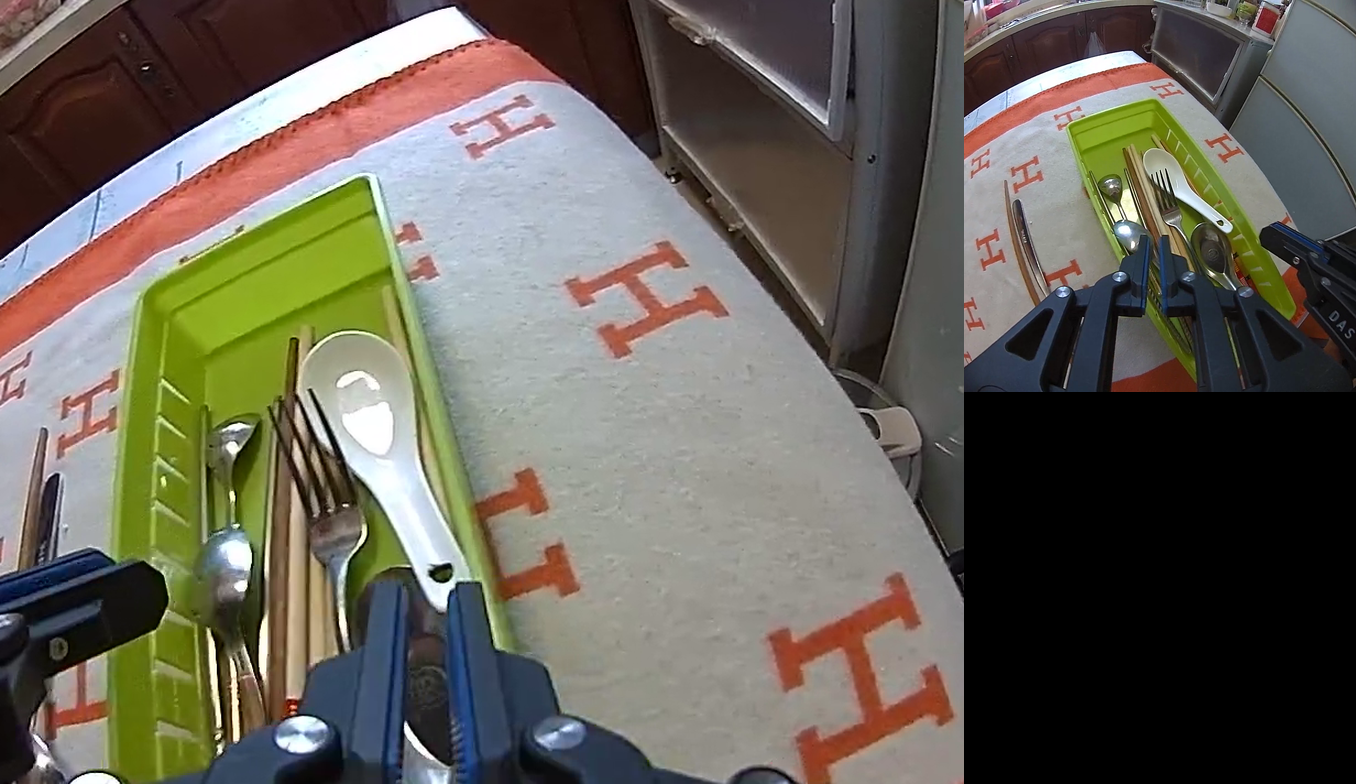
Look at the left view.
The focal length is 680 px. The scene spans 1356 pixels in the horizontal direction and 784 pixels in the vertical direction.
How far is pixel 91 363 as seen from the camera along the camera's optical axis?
335mm

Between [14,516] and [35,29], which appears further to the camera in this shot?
[35,29]

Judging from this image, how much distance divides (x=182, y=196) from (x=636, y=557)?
37.9 centimetres

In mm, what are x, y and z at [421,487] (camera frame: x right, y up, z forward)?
(-18, -29, 202)

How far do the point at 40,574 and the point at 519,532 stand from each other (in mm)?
137

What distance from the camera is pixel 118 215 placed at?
447mm

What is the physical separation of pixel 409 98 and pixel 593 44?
0.829 m

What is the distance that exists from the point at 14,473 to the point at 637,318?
12.95 inches

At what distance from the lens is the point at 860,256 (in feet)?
2.167

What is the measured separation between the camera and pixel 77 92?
870 mm

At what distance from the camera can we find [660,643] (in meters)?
0.170

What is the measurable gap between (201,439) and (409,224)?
13.7cm

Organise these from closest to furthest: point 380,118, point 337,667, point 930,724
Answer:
point 337,667
point 930,724
point 380,118

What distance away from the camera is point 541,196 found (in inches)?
11.52

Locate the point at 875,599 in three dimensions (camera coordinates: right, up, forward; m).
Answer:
(0.110, -0.055, 0.157)

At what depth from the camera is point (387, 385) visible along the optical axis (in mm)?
235

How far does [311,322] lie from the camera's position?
28.6 cm

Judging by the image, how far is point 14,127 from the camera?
34.03 inches

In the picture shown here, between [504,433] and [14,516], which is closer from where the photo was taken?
[504,433]

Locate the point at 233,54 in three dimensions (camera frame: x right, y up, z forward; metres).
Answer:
(-0.382, 0.543, 0.920)

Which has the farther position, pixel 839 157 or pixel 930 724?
pixel 839 157

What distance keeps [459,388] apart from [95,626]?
0.151 m

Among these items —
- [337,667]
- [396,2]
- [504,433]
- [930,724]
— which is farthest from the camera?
[396,2]
